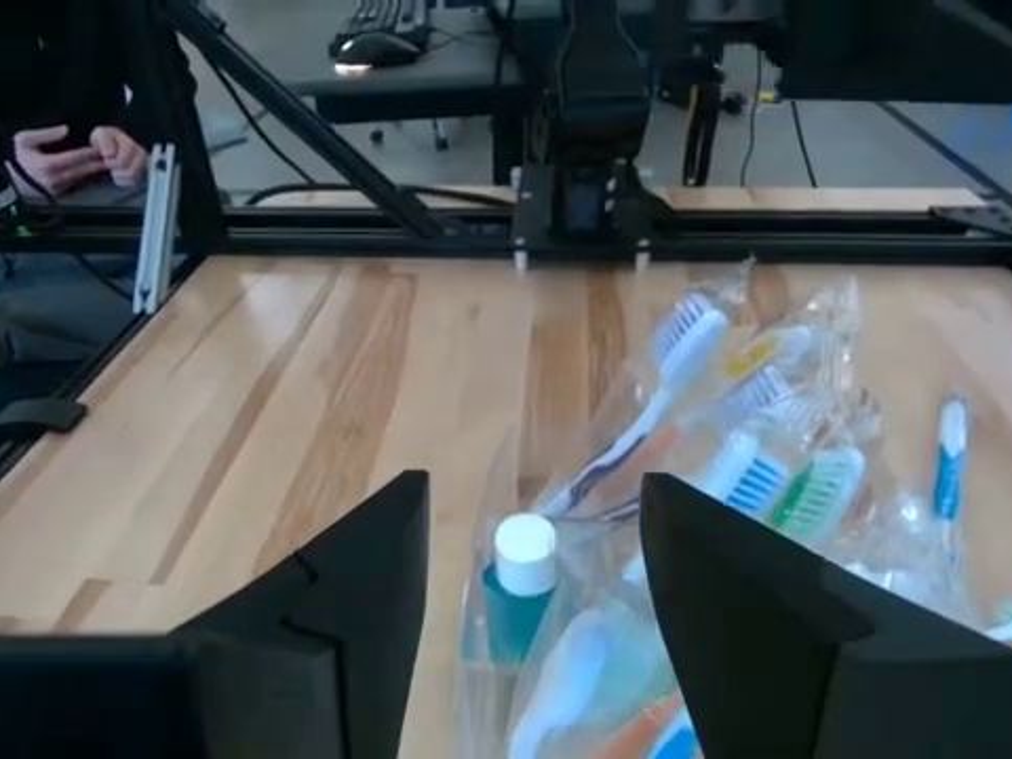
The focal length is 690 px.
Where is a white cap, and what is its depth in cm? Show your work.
Pixel: (523, 536)
Endpoints: (524, 515), (524, 595)
Apparent size = 595 - 515 = 80 px
Real size: about 2.8 cm
Distance from the camera = focal length * real size / apparent size = 690 * 2.8 / 80 = 24.1 cm
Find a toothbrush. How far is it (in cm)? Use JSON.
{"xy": [692, 327], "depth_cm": 21.2}
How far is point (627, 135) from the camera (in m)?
0.56
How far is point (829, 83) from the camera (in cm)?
24.9
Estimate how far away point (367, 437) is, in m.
0.43
